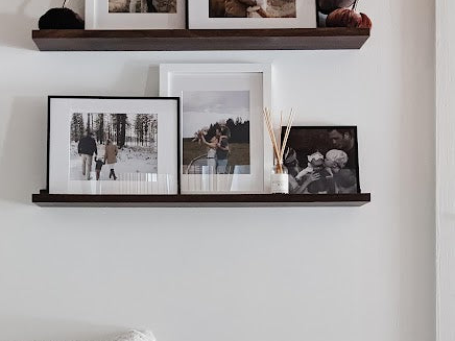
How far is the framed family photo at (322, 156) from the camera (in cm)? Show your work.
Opposite edges: (283, 160), (358, 160)
Physical size ≈ 21.6 cm
Size in pixels = 358 - 283 = 75 px
Focal length ≈ 790 px
Distance = focal length * physical size / size in pixels = 790 * 21.6 / 75 = 227.5 cm
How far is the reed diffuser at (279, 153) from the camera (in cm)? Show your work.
Opposite edges: (289, 114), (286, 194)
Physical size ≈ 22.4 cm
Size in pixels = sqrt((289 - 286)^2 + (194 - 114)^2) = 80 px
Distance = focal length * physical size / size in pixels = 790 * 22.4 / 80 = 221.2 cm
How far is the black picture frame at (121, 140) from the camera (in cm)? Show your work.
Opposite edges: (46, 144), (181, 144)
Physical size ≈ 38.7 cm
Size in pixels = 181 - 46 = 135 px
Distance = focal length * physical size / size in pixels = 790 * 38.7 / 135 = 226.5 cm
